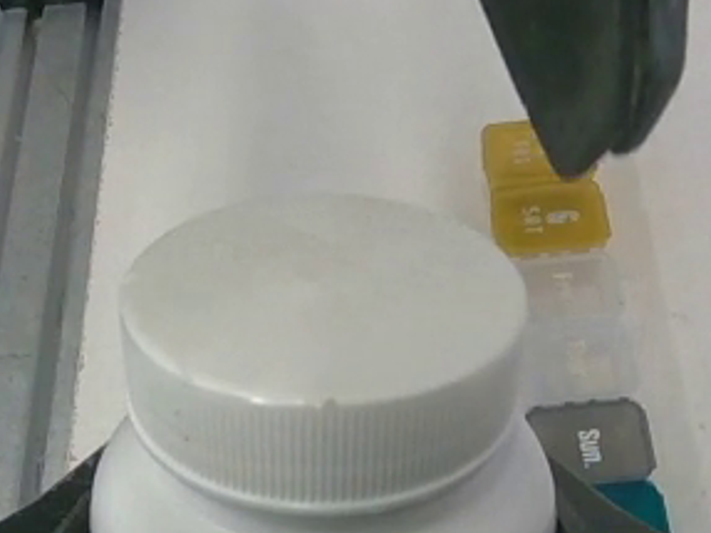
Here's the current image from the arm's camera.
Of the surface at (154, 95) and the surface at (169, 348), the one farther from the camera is the surface at (154, 95).
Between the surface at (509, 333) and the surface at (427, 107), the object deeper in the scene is the surface at (427, 107).
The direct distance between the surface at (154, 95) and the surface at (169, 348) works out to 366 millimetres.
